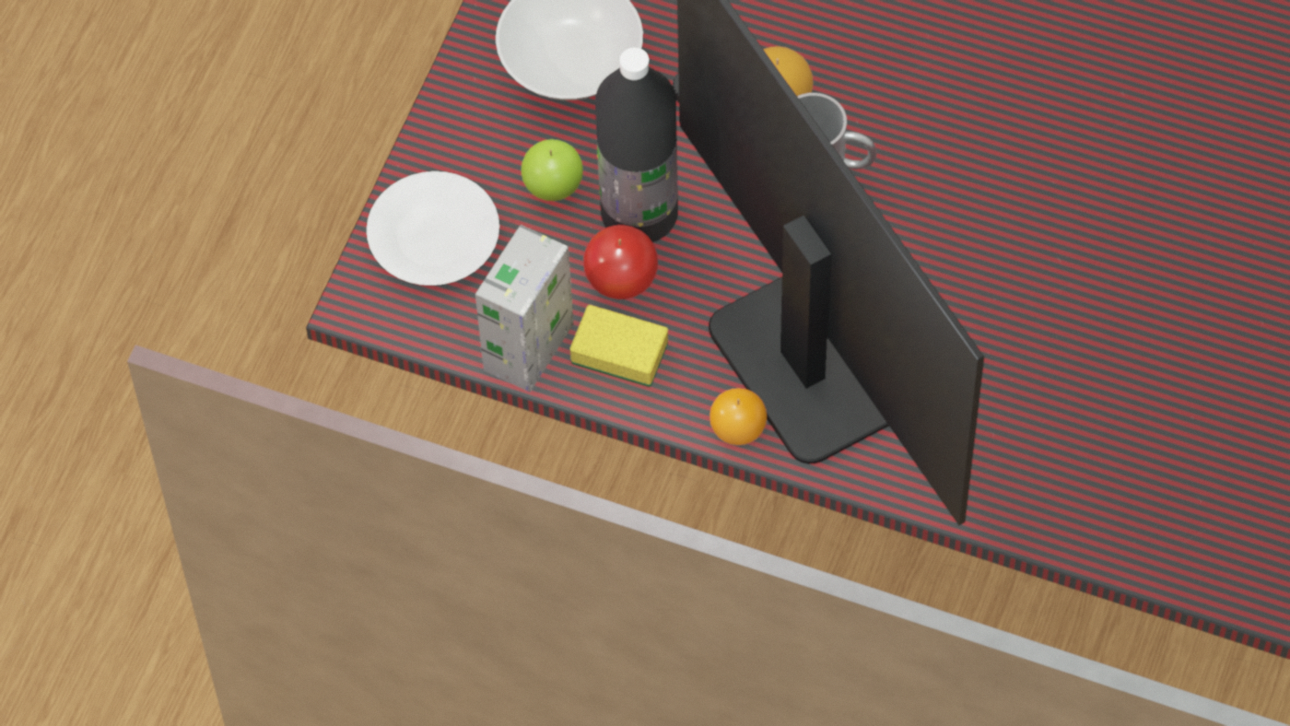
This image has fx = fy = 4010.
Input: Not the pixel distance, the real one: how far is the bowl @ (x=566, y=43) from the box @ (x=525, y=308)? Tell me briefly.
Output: Approximately 1.6 ft.
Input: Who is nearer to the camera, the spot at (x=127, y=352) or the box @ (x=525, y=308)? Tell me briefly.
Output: The box @ (x=525, y=308), it seems.
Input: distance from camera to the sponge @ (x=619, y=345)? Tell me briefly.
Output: About 14.5 ft from the camera.
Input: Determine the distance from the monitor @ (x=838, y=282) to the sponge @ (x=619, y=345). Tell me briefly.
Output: Estimated: 1.0 ft.
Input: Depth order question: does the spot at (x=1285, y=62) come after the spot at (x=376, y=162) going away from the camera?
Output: No.
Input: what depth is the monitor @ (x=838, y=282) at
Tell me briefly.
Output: Estimated at 13.8 ft.
